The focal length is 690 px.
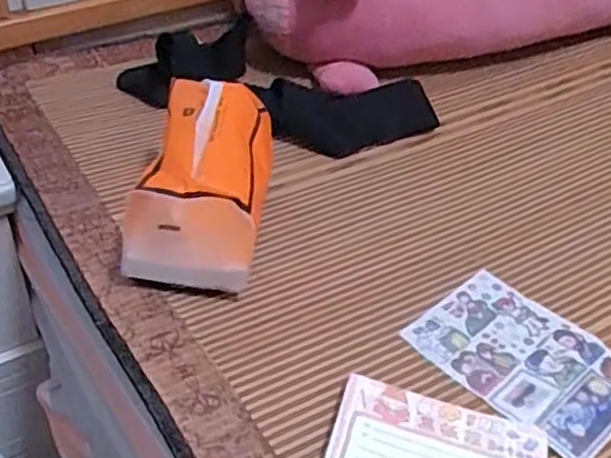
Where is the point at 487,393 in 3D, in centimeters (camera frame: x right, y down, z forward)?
(11.6, 10.7, 46.0)

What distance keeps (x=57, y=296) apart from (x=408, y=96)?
378mm

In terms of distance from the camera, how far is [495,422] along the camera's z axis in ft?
1.384

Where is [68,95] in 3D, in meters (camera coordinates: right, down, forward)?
(-0.246, -0.137, 0.697)

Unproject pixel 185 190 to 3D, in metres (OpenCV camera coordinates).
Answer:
(-0.078, -0.025, 0.439)

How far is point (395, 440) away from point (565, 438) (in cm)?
10.8

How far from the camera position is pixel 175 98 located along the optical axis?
0.518 m

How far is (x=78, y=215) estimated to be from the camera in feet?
1.759

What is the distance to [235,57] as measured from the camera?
728mm

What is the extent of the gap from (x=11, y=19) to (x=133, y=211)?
38.5 centimetres

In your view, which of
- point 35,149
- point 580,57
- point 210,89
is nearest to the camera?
point 210,89

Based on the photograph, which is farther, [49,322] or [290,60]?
[290,60]

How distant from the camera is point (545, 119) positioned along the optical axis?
0.732 metres

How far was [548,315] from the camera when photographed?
0.515 m

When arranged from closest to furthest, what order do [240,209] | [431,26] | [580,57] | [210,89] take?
[240,209], [210,89], [431,26], [580,57]

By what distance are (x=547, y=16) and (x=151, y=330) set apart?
55.3 centimetres

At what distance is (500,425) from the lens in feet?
1.384

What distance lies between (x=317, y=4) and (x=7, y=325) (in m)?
0.437

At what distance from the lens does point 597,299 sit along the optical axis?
548 millimetres

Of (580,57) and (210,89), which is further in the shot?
(580,57)

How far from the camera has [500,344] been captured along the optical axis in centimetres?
49.4

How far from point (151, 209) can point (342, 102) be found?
0.283 m
